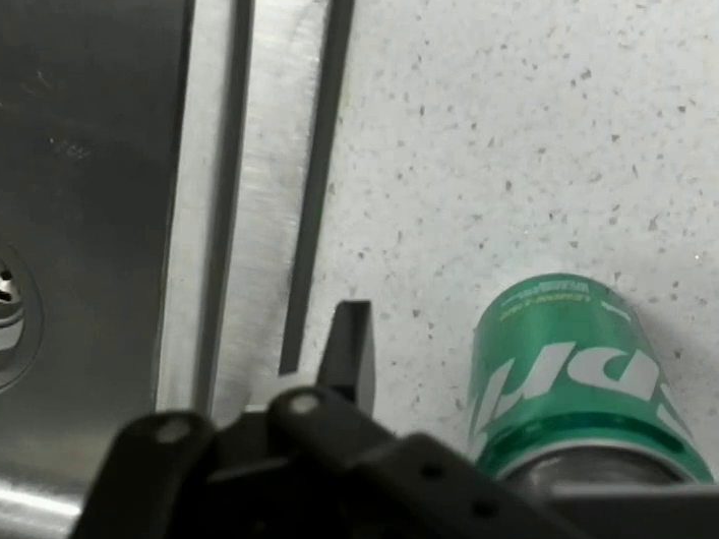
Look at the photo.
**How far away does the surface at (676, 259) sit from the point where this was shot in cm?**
23.6

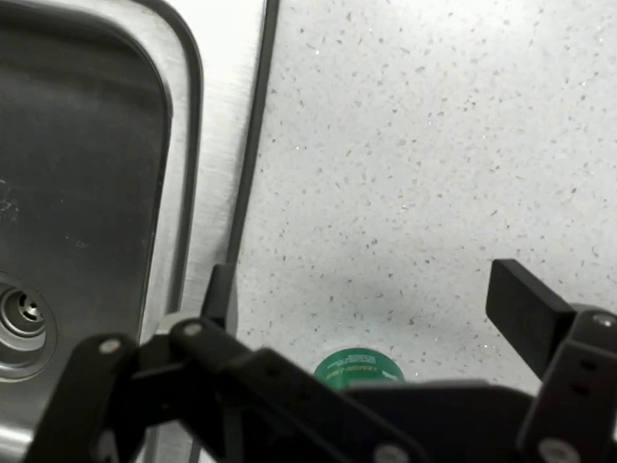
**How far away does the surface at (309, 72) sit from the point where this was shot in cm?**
24.7

